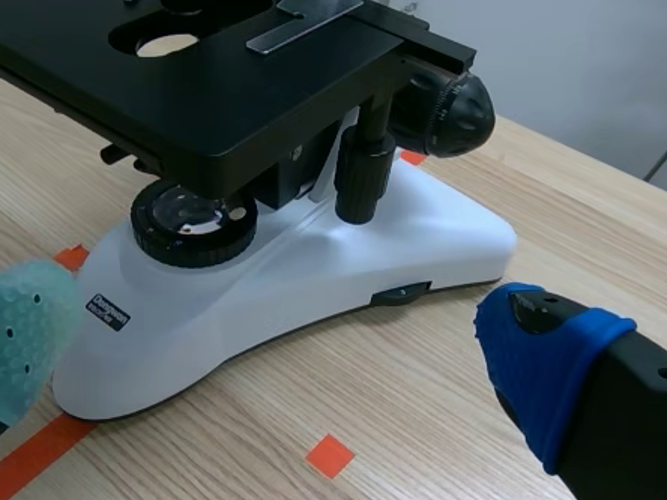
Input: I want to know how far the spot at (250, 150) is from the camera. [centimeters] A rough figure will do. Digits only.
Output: 19
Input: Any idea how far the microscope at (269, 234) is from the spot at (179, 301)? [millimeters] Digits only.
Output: 62
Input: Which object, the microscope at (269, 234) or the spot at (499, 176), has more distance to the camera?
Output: spot at (499, 176)
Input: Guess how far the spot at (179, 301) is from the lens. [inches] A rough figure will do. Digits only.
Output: 12
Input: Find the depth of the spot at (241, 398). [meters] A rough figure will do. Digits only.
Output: 0.33
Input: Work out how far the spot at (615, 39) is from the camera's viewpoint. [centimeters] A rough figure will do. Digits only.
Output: 125
